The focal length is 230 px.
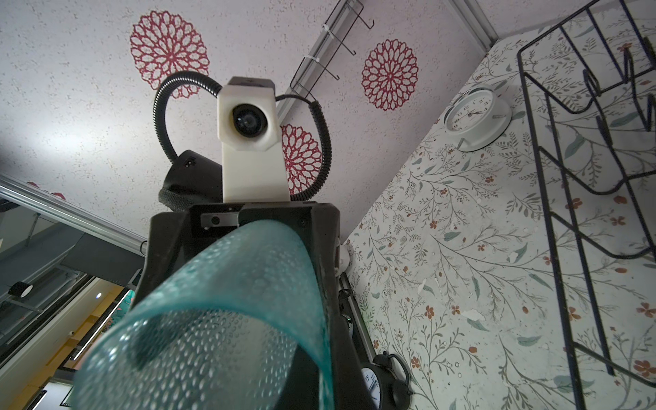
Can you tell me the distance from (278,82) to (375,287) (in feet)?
1.769

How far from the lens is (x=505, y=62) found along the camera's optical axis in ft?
1.769

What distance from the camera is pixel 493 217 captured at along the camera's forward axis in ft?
1.262

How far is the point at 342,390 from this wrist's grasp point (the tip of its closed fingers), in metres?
0.036

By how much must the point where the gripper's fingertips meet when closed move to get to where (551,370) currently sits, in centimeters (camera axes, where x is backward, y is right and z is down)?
(-15.7, 24.9, 12.6)

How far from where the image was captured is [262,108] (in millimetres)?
135

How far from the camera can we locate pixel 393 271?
50.4 centimetres

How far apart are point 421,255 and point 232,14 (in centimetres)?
66.3

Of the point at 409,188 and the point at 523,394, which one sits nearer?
the point at 523,394

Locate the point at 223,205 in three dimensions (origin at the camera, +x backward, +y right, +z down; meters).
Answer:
(-0.164, -0.074, 0.004)

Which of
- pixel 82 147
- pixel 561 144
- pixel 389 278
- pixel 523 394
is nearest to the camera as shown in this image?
pixel 523 394

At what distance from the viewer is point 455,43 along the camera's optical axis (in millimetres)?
658

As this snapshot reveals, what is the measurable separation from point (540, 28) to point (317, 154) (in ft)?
1.900

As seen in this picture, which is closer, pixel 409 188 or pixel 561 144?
pixel 561 144

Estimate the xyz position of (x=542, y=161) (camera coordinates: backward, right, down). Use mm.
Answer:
(-365, 345, -57)

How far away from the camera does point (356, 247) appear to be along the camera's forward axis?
2.176 feet

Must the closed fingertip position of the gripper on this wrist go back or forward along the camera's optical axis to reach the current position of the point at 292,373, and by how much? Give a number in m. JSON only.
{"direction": "back", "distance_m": 0.030}

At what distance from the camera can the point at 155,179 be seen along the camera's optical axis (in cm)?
63.1

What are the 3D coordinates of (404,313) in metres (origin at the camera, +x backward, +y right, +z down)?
(-0.432, 0.149, 0.201)

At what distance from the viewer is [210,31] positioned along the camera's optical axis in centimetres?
54.1

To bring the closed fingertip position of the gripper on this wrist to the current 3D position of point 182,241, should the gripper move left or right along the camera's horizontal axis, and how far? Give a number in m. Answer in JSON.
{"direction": "left", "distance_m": 0.082}

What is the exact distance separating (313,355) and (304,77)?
0.621m

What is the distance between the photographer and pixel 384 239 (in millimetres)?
580

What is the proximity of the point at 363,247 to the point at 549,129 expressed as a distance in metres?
0.441

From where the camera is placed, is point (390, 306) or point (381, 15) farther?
point (381, 15)

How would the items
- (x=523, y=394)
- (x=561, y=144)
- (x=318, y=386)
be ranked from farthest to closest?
(x=561, y=144)
(x=523, y=394)
(x=318, y=386)

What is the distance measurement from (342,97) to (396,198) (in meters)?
0.303
